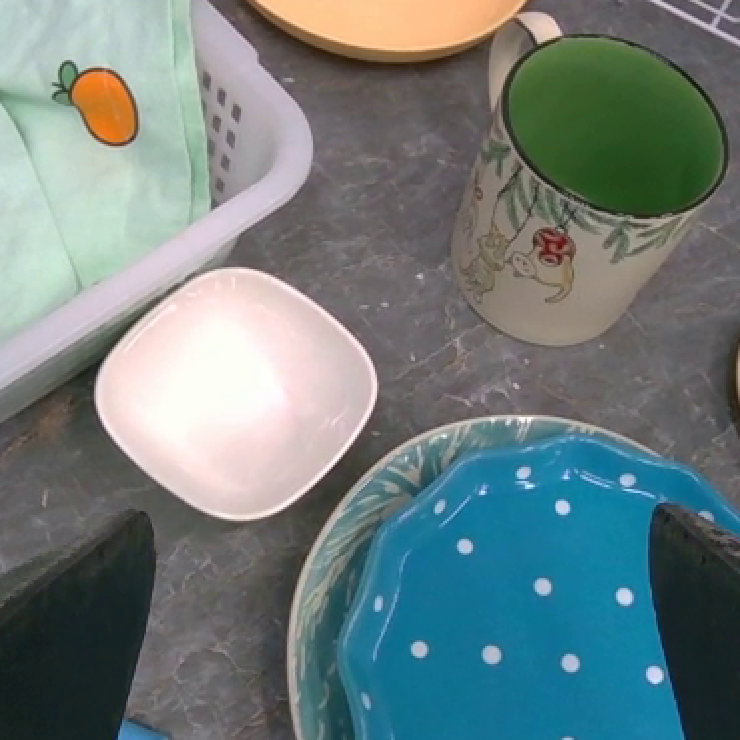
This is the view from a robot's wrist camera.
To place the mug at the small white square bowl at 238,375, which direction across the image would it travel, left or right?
Left.
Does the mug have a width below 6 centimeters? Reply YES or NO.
NO.
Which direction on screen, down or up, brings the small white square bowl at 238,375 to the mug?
Up.
